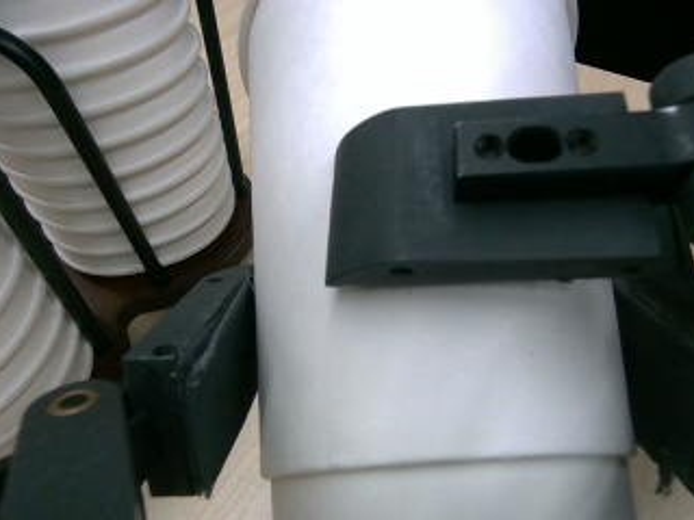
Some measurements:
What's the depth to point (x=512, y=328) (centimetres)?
6.2 cm

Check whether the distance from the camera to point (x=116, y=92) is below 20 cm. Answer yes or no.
yes

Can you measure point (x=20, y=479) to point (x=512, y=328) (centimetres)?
6.0 cm

